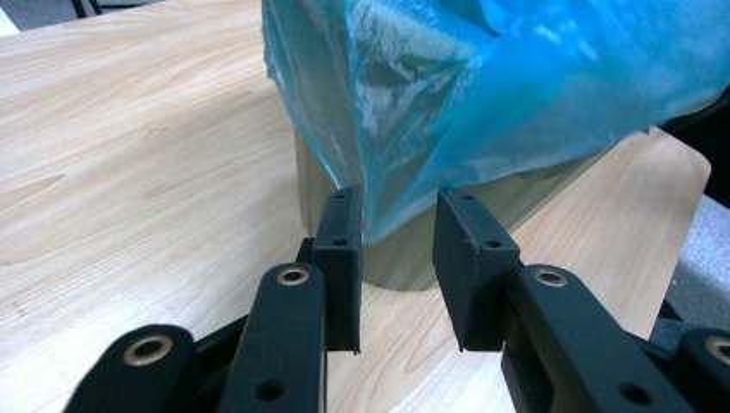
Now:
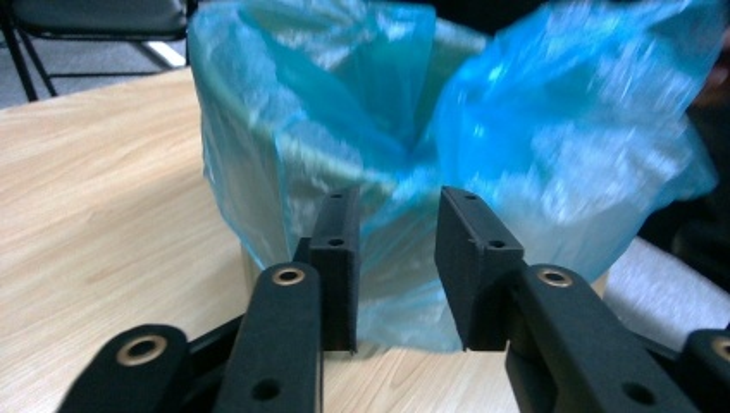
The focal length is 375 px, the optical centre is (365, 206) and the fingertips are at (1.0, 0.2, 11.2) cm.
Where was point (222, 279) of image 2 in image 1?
[276, 202]
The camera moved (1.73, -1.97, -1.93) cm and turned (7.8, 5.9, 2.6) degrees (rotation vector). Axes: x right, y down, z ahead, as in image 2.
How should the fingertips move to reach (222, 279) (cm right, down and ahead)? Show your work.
In image 1: (276, 202)
Lens distortion: small
Without the rotation = (276, 202) rotated by (-7.8, -5.9, -2.6) degrees = (234, 259)
Shift in y = 259 − 279 = -20 px
Pixels from centre = 259 − 206 = 53 px
Depth = (focal length × move down − pixels from centre × move ahead) / shift = (375 × (-1.97) − 53 × (-1.93)) / (-20) = (-738.75 − (-102.29)) / (-20) = -636.46 / (-20) = 31.8 cm
Right of the camera = (x − centre x) × depth / focal length = (222 − 365) × 31.8 / 375 = -12.1 cm
Down from the camera = (y − centre y) × depth / focal length = (279 − 206) × 31.8 / 375 = 6.2 cm
Offset = (right, down, depth) − fingertips = (-12.1, 6.2, 31.8) − (1.0, 0.2, 11.2) = (-13.1, 6.0, 20.6) cm
If I closed now, would that point be between the fingertips? no
